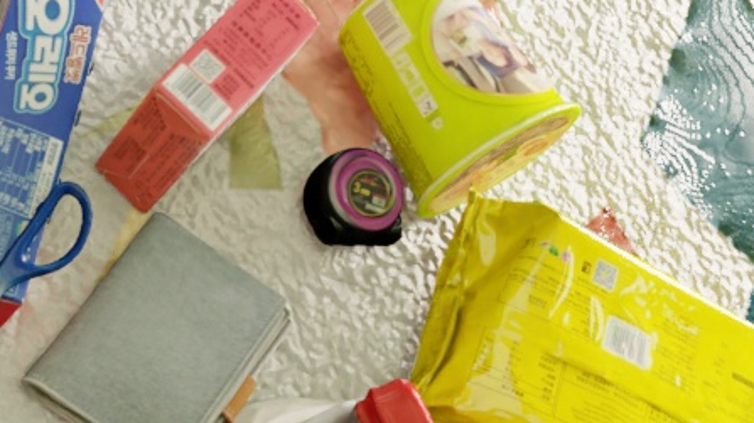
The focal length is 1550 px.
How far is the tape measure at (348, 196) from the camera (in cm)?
91.7
